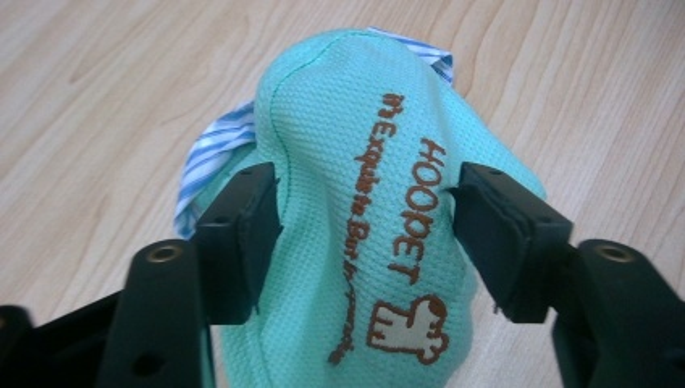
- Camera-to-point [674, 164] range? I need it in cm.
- 15.9 centimetres
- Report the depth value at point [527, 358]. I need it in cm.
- 14.0 centimetres
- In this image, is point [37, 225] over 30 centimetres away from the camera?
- No
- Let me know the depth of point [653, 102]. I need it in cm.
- 16.7 centimetres
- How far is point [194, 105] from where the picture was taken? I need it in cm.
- 18.6 centimetres
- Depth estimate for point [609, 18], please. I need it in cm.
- 18.1 centimetres
